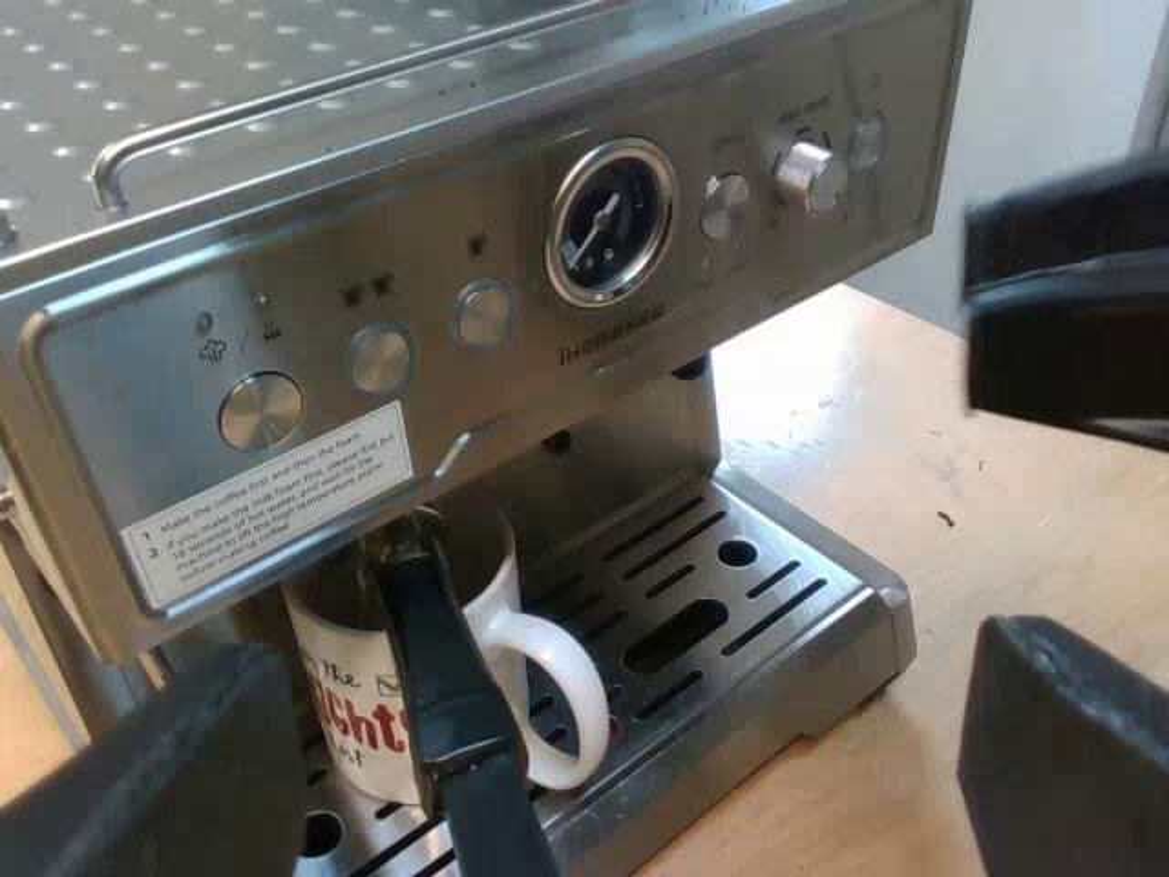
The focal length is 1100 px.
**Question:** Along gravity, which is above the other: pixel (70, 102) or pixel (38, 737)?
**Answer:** Pixel (70, 102).

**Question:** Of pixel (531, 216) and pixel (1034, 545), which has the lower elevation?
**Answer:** Pixel (1034, 545).

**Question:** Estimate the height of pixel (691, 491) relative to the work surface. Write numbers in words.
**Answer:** Six centimetres.

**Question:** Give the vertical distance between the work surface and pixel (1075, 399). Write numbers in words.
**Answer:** Thirty centimetres.

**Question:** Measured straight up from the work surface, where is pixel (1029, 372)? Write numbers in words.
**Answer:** Thirty centimetres.

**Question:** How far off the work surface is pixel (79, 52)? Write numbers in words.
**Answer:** Thirty-two centimetres.

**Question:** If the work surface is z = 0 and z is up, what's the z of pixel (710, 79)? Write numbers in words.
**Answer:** Thirty-one centimetres.

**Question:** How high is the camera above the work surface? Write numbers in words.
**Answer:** Forty-one centimetres.

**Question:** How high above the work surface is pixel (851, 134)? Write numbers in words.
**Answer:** Twenty-eight centimetres.

